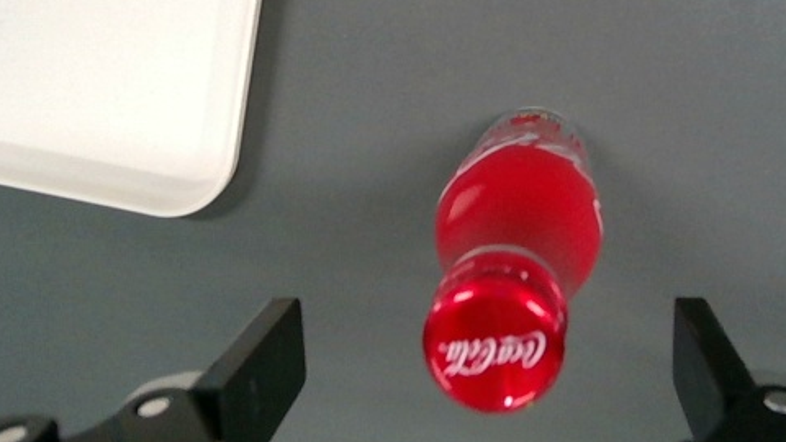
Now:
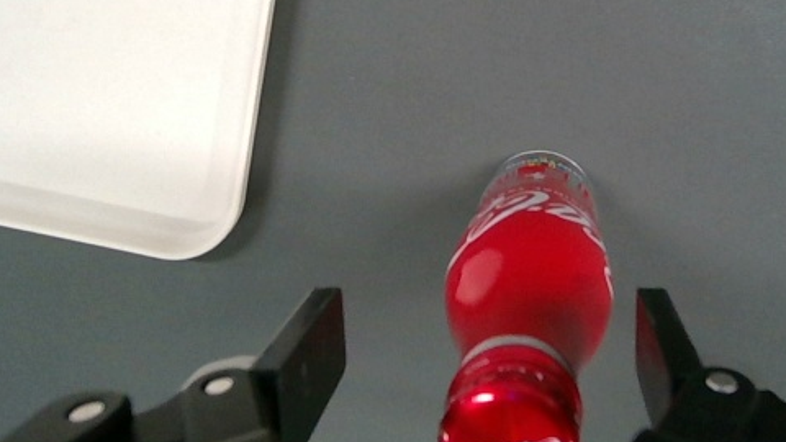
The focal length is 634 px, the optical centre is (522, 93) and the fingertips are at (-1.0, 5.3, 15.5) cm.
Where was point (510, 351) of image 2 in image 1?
[497, 255]
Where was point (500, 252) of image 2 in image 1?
[489, 179]
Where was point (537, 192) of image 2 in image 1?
[528, 133]
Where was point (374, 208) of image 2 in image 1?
[367, 167]
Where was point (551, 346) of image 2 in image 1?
[538, 255]
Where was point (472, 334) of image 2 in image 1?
[460, 248]
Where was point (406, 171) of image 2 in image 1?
[400, 128]
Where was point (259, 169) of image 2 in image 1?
[253, 128]
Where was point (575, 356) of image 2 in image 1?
[564, 273]
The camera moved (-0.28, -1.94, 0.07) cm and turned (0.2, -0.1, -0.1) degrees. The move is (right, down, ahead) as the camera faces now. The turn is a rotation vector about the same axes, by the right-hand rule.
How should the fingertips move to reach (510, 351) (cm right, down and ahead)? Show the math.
Same point in image 1: (497, 255)
Lens distortion: small
With the camera's turn undone = (497, 255) rotated by (-0.2, 0.1, 0.1) degrees = (498, 257)
Parallax in y = 257 - 351 = -94 px
Pixels from centre = 257 - 93 = 164 px
Depth = (focal length × move down - pixels from centre × move ahead) / parallax = (634 × (-1.94) - 164 × 0.07) / (-94) = (-1229.96 - 11.48) / (-94) = -1241.44 / (-94) = 13.2 cm
Right of the camera = (x - centre x) × depth / focal length = (510 - 522) × 13.2 / 634 = -0.2 cm
Down from the camera = (y - centre y) × depth / focal length = (351 - 93) × 13.2 / 634 = 5.4 cm
Offset = (right, down, depth) - fingertips = (-0.2, 5.4, 13.2) - (-1.0, 5.3, 15.5) = (0.8, 0.1, -2.3) cm
Between the fingers? yes
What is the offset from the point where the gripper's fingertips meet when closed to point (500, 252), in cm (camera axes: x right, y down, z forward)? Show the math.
Same point in image 1: (489, 179)
Lens distortion: small
With the camera's turn undone = (489, 179) rotated by (-0.2, 0.1, 0.1) degrees = (490, 181)
Parallax in y = 181 - 252 = -71 px
Pixels from centre = 181 - 93 = 88 px
Depth = (focal length × move down - pixels from centre × move ahead) / parallax = (634 × (-1.94) - 88 × 0.07) / (-71) = (-1229.96 - 6.16) / (-71) = -1236.12 / (-71) = 17.4 cm
Right of the camera = (x - centre x) × depth / focal length = (500 - 522) × 17.4 / 634 = -0.6 cm
Down from the camera = (y - centre y) × depth / focal length = (252 - 93) × 17.4 / 634 = 4.4 cm
Offset = (right, down, depth) - fingertips = (-0.6, 4.4, 17.4) - (-1.0, 5.3, 15.5) = (0.4, -0.9, 1.9) cm
Between the fingers? no
